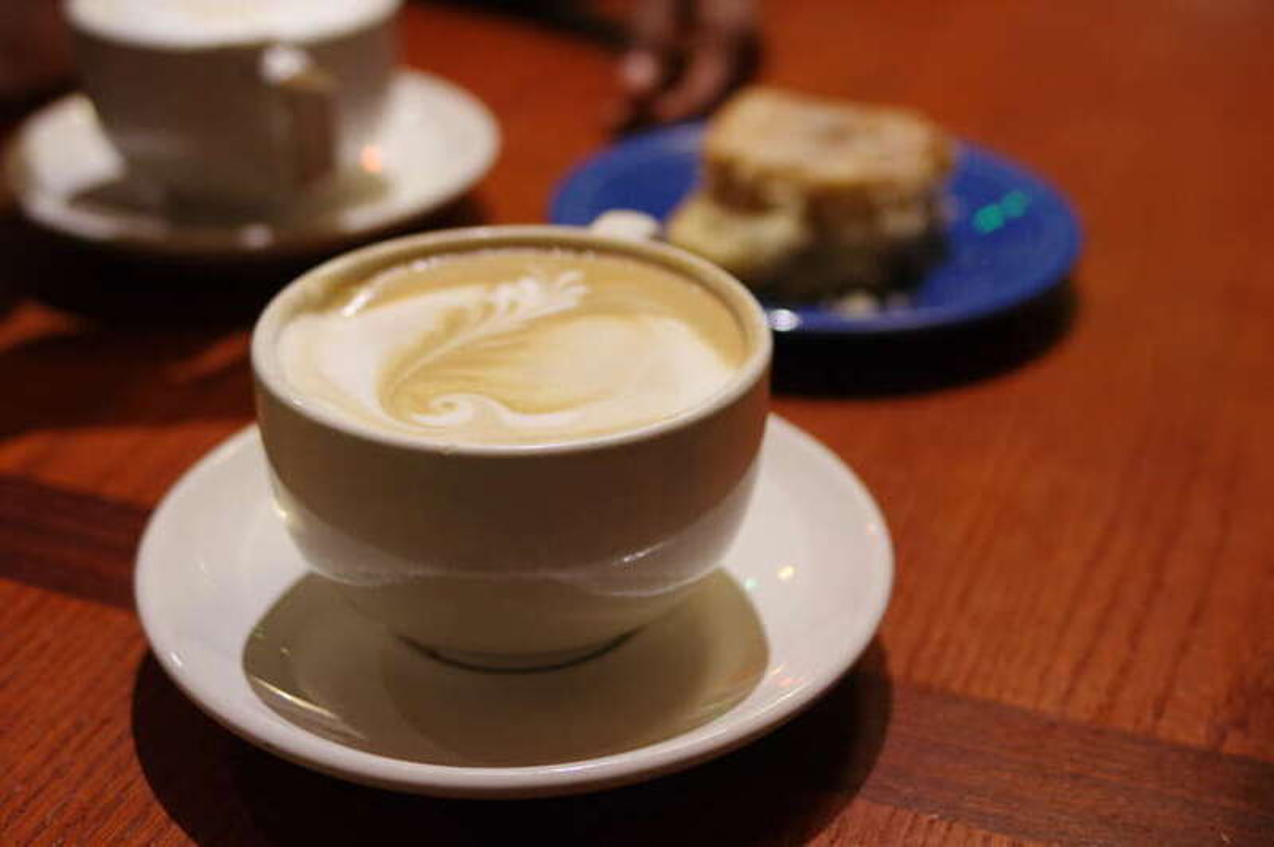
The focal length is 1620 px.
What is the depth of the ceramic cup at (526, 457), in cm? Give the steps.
Edges: (255, 419), (768, 419)
Actual size ~ 11.2 cm
Size in pixels = 768 - 255 = 513 px
Distance = focal length * actual size / size in pixels = 1620 * 11.2 / 513 = 35.4 cm
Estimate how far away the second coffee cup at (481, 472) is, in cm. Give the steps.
Edges: (256, 418), (769, 418)
Actual size ~ 11.2 cm
Size in pixels = 769 - 256 = 513 px
Distance = focal length * actual size / size in pixels = 1620 * 11.2 / 513 = 35.4 cm
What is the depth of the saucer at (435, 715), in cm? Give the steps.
Edges: (134, 601), (892, 592)
Actual size ~ 16.7 cm
Size in pixels = sqrt((892 - 134)**2 + (601 - 592)**2) = 758 px
Distance = focal length * actual size / size in pixels = 1620 * 16.7 / 758 = 35.7 cm
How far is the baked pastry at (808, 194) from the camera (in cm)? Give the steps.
Edges: (667, 221), (943, 221)
Actual size ~ 8.7 cm
Size in pixels = 943 - 667 = 276 px
Distance = focal length * actual size / size in pixels = 1620 * 8.7 / 276 = 51.1 cm
